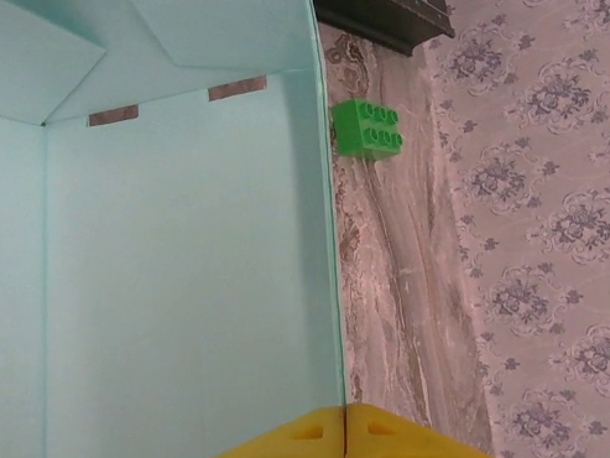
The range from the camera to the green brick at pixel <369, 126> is 30.7 cm.
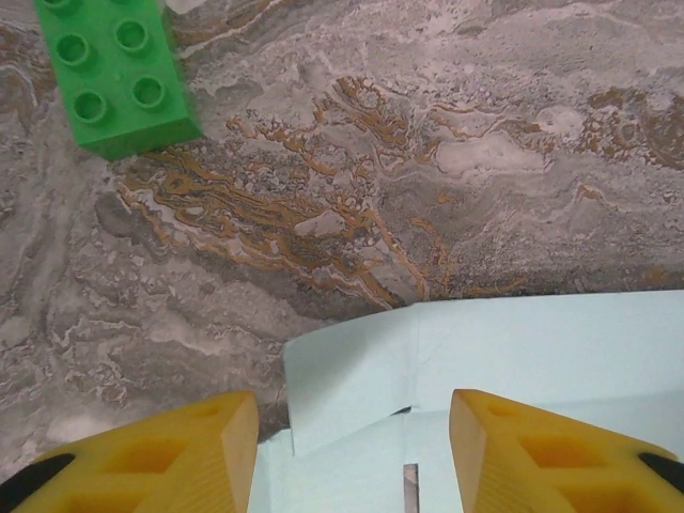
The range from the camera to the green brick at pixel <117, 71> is 11.6 cm.
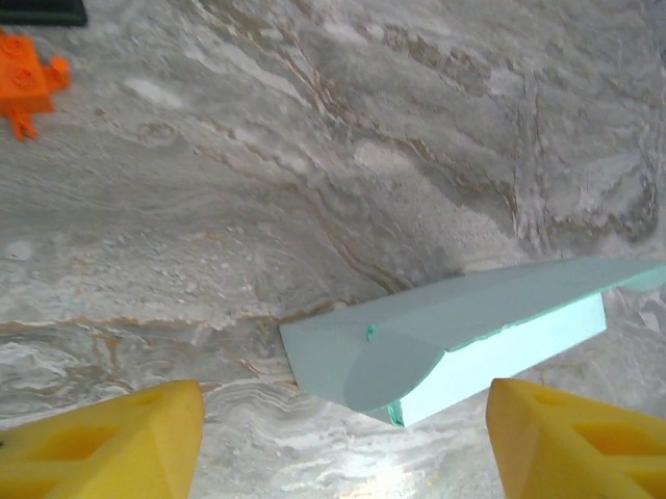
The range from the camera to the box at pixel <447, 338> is 14.4 cm.
